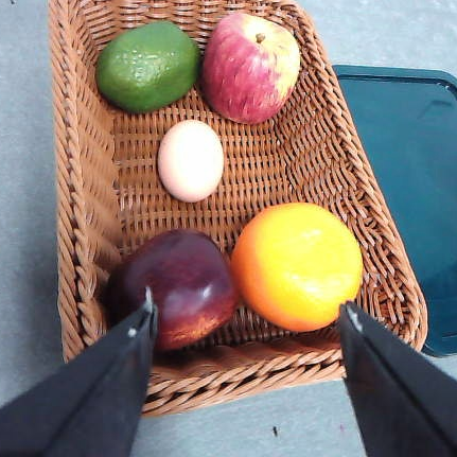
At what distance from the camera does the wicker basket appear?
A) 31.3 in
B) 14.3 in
B
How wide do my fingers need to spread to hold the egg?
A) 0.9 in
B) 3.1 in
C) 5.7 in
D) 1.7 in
D
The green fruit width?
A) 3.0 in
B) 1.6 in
A
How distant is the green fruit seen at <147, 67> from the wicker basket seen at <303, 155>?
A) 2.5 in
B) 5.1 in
B
